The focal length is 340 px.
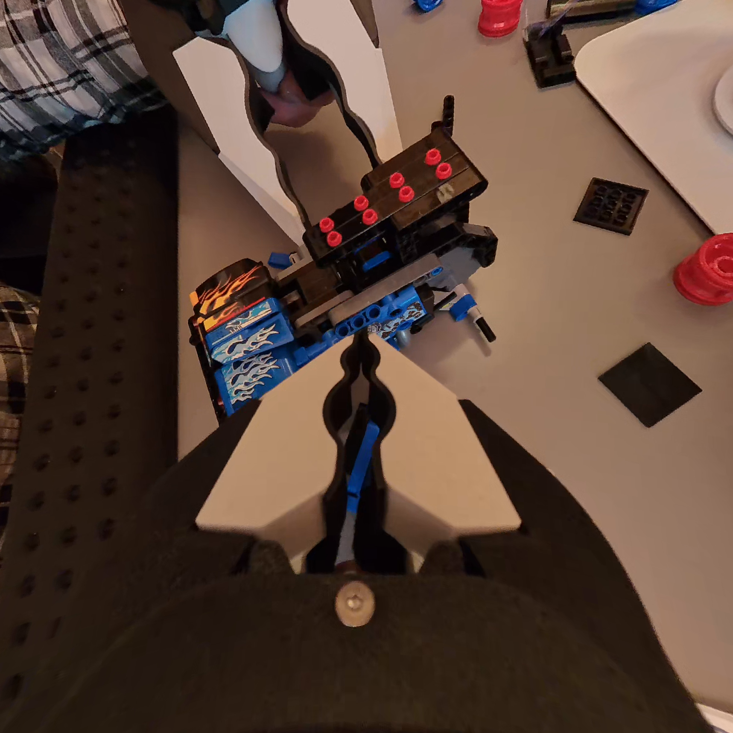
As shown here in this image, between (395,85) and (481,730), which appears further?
(395,85)

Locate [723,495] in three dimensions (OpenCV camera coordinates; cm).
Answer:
(16.4, 5.9, 16.2)

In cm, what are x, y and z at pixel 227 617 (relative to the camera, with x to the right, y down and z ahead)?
(-1.9, 3.5, 4.7)

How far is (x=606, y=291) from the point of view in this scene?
0.198 m

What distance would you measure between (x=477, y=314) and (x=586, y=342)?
0.062m

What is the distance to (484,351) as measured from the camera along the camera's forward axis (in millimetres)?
199

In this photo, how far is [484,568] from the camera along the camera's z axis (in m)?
0.058

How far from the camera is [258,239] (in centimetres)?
25.0

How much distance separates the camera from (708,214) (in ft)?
0.650

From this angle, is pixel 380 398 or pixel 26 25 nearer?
pixel 380 398

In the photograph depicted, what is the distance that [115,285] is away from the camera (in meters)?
0.232

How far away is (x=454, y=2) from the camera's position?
29.0cm

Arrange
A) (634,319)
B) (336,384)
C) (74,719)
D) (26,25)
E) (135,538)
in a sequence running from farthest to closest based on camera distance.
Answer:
(26,25) > (634,319) > (336,384) > (135,538) > (74,719)

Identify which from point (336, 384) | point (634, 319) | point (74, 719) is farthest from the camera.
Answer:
point (634, 319)

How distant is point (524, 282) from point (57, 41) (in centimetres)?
35.5

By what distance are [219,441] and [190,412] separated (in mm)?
158

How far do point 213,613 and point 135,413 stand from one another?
19.3 cm

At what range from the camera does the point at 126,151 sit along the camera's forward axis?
272 mm

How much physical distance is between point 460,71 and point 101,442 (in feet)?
1.183

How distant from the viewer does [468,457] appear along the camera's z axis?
0.255ft

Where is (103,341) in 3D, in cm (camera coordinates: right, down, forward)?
(-17.0, -1.6, 21.9)

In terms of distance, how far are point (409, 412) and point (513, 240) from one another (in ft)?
0.575

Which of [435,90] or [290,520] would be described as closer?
[290,520]
